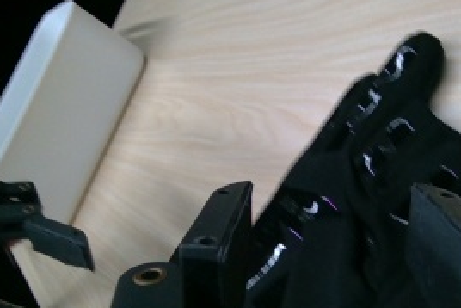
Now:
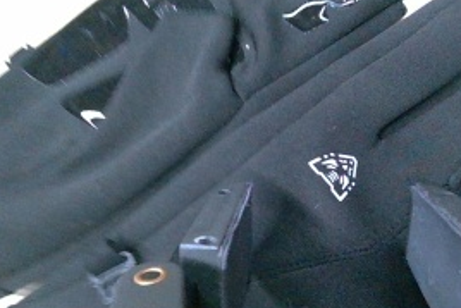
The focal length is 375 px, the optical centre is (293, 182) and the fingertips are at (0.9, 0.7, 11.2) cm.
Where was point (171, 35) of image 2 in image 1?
[313, 241]
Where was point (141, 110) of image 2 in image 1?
out of view
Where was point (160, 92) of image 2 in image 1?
[314, 290]
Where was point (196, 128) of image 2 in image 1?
out of view
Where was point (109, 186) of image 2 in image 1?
out of view
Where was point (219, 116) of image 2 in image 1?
out of view
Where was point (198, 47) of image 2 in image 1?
[334, 250]
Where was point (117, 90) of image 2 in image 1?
[286, 290]
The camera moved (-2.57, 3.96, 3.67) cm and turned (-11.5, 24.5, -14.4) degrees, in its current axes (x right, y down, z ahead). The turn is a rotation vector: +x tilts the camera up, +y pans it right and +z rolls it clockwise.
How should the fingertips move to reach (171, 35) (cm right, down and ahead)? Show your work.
In image 1: (313, 241)
Lens distortion: small
With the camera's turn undone = (313, 241) rotated by (11.5, -24.5, 14.4) degrees = (141, 148)
Shift in y = 148 - 35 = 113 px
Pixels from centre = 148 - 182 = -34 px
Depth = (focal length × move down - pixels from centre × move ahead) / shift = (375 × 3.96 - (-34) × 3.67) / 113 = (1485 - (-124.78)) / 113 = 1609.78 / 113 = 14.2 cm
Right of the camera = (x - centre x) × depth / focal length = (171 - 293) × 14.2 / 375 = -4.6 cm
Down from the camera = (y - centre y) × depth / focal length = (35 - 182) × 14.2 / 375 = -5.6 cm
From the fingertips = (right, down, depth) - fingertips = (-4.6, -5.6, 14.2) - (0.9, 0.7, 11.2) = (-5.5, -6.3, 3.0) cm
Between the fingers? no
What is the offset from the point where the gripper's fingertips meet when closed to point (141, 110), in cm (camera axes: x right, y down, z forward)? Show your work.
In image 1: out of view, so can't triangulate
Depth ≈ 13.2 cm
Right of the camera = (x - centre x) × depth / focal length = (141 - 293) × 13.2 / 375 = -5.4 cm
Down from the camera = (y - centre y) × depth / focal length = (110 - 182) × 13.2 / 375 = -2.5 cm
From the fingertips = (right, down, depth) - fingertips = (-5.4, -2.5, 13.2) - (0.9, 0.7, 11.2) = (-6.3, -3.2, 2.0) cm
Between the fingers? no
